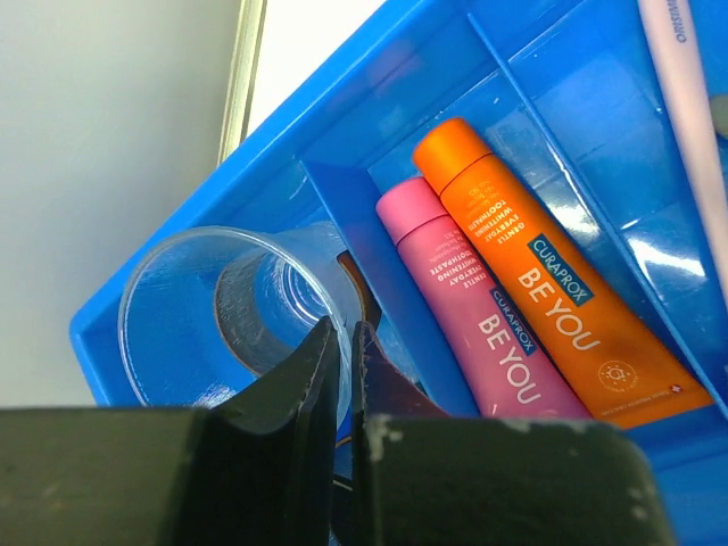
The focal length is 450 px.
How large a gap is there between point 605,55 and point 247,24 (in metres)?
0.216

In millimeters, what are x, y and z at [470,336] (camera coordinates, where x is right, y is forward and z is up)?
(47, 191, -25)

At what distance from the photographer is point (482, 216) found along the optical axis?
18.4cm

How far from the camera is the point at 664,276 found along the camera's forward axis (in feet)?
0.577

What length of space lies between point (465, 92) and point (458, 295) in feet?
0.305

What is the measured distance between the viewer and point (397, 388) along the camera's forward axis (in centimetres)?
8.7

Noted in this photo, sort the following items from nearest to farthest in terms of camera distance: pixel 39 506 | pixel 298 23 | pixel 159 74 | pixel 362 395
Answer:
pixel 39 506
pixel 362 395
pixel 298 23
pixel 159 74

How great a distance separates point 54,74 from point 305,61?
0.435 ft

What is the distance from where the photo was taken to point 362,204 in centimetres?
20.9

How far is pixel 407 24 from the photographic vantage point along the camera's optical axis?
5.42 inches

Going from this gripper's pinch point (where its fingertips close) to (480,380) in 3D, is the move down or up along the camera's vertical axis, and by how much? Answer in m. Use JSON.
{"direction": "down", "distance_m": 0.027}

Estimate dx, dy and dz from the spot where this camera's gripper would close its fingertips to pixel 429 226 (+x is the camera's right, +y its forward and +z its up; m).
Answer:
(0.035, 0.048, 0.040)

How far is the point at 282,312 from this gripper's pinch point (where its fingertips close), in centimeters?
5.4

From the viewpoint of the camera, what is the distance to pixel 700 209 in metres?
0.162

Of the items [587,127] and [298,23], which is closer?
[587,127]

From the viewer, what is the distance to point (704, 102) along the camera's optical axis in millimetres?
158

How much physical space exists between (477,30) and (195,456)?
6.29 inches

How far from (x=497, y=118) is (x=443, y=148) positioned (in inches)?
1.37

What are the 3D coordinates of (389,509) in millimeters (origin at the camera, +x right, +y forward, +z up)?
(2, 29, -15)

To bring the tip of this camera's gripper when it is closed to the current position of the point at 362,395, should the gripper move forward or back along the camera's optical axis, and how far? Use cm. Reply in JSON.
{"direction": "back", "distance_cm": 6.5}

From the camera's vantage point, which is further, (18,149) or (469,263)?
(18,149)

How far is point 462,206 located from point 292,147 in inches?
2.90

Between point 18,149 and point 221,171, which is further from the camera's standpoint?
point 18,149

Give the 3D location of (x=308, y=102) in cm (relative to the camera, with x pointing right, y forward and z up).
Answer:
(-1.8, 15.5, 6.1)

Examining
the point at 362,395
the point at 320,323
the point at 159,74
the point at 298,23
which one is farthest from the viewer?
the point at 159,74

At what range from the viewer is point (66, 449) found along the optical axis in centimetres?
3.2

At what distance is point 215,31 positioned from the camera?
0.302 meters
